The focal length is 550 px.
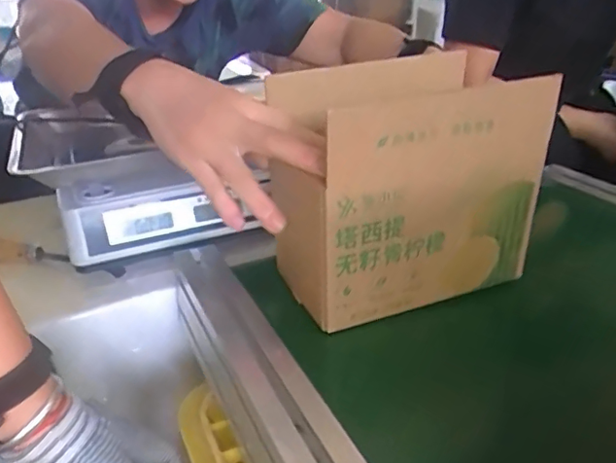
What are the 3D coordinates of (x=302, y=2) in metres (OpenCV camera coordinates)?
(-0.008, -0.342, 0.819)

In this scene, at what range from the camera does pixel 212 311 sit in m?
0.424

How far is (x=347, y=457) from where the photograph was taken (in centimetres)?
29.8

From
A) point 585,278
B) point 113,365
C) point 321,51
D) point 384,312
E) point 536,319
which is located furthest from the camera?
point 536,319

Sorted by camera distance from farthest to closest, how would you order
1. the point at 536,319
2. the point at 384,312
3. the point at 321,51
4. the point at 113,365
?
the point at 536,319 → the point at 321,51 → the point at 113,365 → the point at 384,312

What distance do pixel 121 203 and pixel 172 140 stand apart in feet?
0.607

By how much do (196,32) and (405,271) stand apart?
61.1cm

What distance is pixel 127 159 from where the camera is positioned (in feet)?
1.871

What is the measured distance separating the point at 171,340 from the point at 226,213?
9.52 inches

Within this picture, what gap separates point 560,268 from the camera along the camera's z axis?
108.9 centimetres

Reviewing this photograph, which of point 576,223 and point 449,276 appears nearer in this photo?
point 449,276

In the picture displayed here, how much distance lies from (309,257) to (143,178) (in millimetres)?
240

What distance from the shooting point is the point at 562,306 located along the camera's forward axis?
116.3 cm

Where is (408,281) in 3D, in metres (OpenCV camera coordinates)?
(0.076, 0.038, 0.415)

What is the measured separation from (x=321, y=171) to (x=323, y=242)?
48mm

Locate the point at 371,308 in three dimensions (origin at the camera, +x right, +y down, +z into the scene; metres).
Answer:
(0.048, 0.058, 0.413)

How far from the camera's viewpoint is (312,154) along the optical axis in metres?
0.371

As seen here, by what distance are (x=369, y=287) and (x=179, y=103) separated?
0.193m

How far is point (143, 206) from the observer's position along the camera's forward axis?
22.04 inches

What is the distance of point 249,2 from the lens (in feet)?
2.751

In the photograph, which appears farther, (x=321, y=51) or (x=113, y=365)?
(x=321, y=51)

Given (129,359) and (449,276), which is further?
(129,359)

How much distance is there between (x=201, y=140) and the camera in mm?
394
